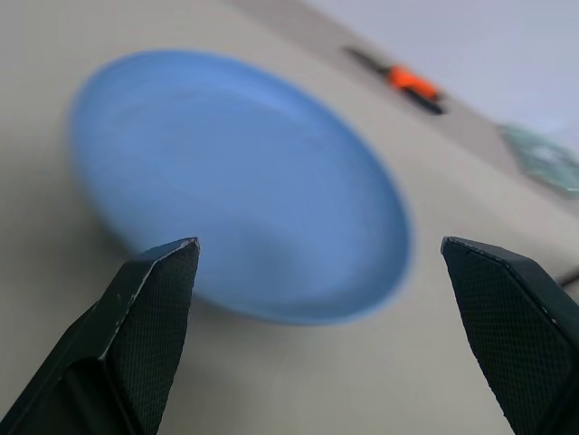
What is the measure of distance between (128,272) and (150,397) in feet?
0.081

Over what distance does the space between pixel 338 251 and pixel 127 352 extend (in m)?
0.145

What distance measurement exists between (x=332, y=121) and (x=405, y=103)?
241 mm

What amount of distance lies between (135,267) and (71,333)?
0.056ft

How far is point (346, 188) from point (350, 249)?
0.057m

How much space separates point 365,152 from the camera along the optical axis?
0.875 feet

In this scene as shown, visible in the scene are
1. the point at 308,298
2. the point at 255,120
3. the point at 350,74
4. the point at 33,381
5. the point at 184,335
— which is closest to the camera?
the point at 33,381

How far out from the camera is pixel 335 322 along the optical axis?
14.1 centimetres

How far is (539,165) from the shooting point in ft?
1.847

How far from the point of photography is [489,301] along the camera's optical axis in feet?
0.259

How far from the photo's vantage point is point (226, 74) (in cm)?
24.0

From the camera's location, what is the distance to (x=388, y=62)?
0.557 m

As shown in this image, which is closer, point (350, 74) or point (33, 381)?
point (33, 381)

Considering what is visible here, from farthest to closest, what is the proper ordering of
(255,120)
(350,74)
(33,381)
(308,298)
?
(350,74), (255,120), (308,298), (33,381)

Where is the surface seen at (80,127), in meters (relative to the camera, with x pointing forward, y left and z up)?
(0.146, 0.087, 0.038)

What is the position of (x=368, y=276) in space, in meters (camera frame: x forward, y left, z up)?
(0.186, -0.040, -0.030)

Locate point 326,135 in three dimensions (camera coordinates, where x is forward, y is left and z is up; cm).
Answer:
(26.9, -2.7, 6.3)

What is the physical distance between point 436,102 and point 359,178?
1.107 ft

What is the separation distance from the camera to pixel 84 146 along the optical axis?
0.470 feet

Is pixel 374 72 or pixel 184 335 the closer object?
pixel 184 335

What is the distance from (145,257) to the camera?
0.257ft

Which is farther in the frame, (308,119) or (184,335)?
(308,119)

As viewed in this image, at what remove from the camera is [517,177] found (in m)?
0.504
